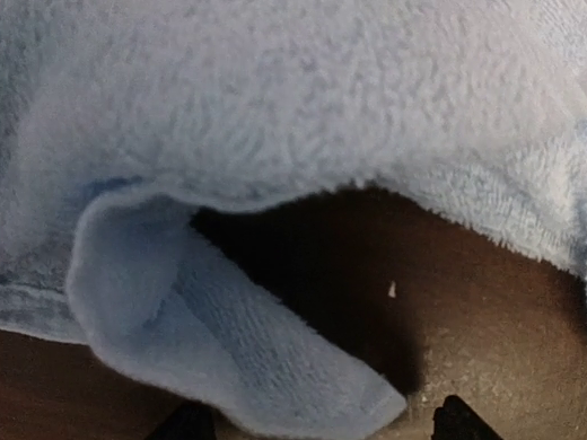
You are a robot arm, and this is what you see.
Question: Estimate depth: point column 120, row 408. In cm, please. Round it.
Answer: 10

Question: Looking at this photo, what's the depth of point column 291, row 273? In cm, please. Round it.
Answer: 10

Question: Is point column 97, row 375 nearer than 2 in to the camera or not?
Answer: No

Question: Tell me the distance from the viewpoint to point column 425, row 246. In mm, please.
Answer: 96

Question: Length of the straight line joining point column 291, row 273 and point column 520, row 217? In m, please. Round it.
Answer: 0.06

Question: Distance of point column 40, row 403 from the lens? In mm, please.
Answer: 99

